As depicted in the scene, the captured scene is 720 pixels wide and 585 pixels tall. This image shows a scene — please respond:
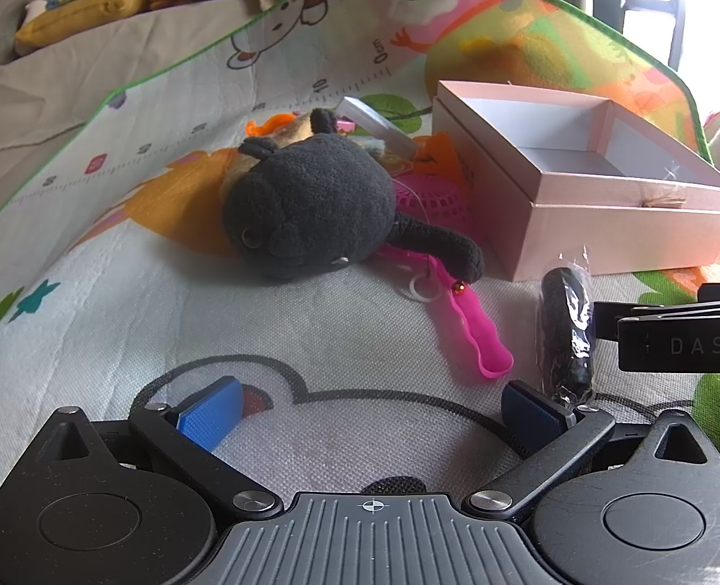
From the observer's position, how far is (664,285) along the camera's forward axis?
0.701ft

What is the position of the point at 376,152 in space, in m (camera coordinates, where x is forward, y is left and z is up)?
(0.256, -0.011, 0.093)

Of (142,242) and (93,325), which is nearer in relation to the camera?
(93,325)

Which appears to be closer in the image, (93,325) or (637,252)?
(93,325)

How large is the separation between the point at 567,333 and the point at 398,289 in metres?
0.086

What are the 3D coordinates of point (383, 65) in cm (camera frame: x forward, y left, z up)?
(49.4, -3.1, 31.4)

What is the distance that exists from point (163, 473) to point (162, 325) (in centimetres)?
12.5

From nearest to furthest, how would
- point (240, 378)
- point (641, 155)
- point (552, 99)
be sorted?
point (240, 378) < point (641, 155) < point (552, 99)

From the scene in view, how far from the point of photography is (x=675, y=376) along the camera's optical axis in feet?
0.513

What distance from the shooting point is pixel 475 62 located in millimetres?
418

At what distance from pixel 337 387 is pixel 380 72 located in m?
0.481

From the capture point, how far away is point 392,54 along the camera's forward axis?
0.486m

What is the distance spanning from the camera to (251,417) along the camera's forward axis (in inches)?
5.82

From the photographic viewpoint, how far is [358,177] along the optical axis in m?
0.179

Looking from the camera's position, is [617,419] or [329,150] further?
[329,150]

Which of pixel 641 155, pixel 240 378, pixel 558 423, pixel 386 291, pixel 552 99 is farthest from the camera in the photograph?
pixel 552 99

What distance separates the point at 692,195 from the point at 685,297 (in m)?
0.069

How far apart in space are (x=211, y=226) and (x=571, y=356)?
0.222 m

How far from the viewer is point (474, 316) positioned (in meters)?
0.178

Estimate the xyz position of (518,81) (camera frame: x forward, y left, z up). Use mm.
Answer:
(392, -181, 243)

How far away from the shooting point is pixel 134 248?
0.231 meters

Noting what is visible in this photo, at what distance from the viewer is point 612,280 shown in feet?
0.711

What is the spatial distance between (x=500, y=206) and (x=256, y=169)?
0.437 ft
